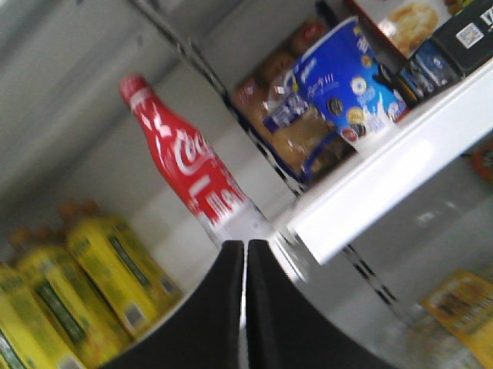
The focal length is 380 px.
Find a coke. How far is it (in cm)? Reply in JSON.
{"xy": [189, 177], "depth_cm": 34.6}
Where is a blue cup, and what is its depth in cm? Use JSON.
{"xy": [347, 77], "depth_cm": 35.7}
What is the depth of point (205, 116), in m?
0.655
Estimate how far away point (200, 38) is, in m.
0.634
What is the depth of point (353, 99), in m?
0.357
